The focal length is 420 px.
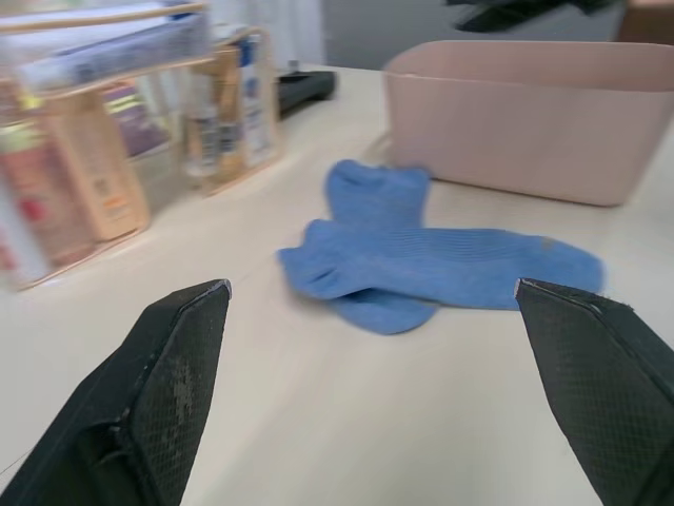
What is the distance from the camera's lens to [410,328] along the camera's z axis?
0.836ft

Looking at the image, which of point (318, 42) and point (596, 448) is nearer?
point (596, 448)

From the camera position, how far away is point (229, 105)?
0.41m

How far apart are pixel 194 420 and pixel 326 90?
625mm

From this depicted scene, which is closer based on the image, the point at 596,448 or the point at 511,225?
the point at 596,448

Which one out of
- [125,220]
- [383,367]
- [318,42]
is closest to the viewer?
[383,367]

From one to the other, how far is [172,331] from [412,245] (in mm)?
262

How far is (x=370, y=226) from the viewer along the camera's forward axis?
344mm

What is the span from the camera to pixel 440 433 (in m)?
0.20

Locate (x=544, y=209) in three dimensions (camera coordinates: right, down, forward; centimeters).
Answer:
(17.8, -3.6, 35.6)

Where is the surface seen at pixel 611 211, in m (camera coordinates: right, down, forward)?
(0.229, -0.033, 0.346)

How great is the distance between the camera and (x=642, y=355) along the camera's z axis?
0.203 ft

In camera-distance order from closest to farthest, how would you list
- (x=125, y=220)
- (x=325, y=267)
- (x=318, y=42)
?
(x=325, y=267) → (x=125, y=220) → (x=318, y=42)

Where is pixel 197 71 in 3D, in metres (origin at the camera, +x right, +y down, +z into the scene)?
(-0.120, -0.156, 0.362)

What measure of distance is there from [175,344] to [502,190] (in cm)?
36.7

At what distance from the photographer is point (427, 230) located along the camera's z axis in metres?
0.33

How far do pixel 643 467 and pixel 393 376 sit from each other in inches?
6.88

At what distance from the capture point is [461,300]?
0.880 ft

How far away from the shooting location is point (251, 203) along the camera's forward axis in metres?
0.41

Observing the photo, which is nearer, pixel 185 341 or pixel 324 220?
pixel 185 341

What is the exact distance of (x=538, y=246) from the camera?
0.980 ft

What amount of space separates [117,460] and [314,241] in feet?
0.88

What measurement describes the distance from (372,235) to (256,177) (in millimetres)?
181
